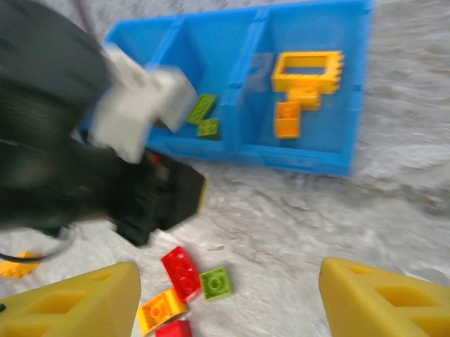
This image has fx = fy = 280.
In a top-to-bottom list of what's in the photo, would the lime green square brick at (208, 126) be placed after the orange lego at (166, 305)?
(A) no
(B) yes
(A)

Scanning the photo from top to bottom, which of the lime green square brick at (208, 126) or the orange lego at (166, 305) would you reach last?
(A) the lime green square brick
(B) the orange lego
(B)

